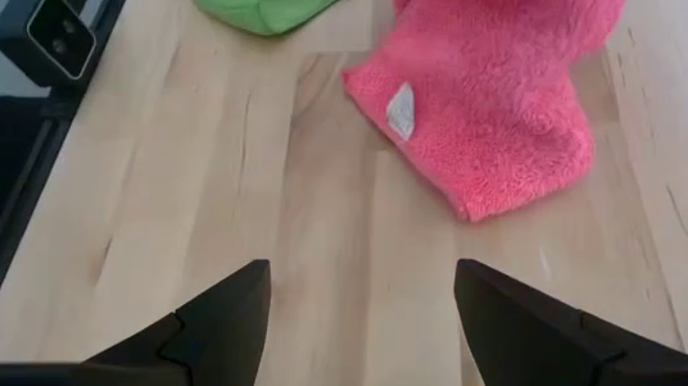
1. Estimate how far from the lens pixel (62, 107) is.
27.5 centimeters
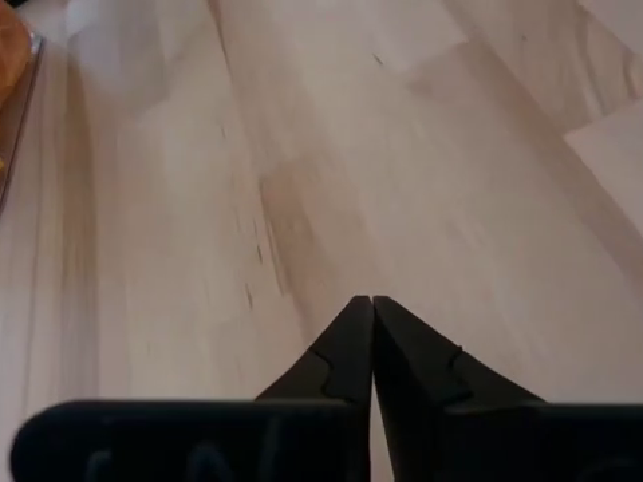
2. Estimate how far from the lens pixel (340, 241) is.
20.1 centimeters
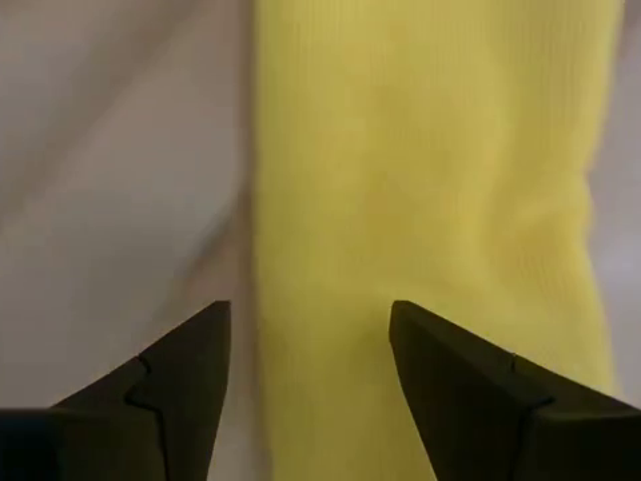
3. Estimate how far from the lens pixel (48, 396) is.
10.4 centimeters
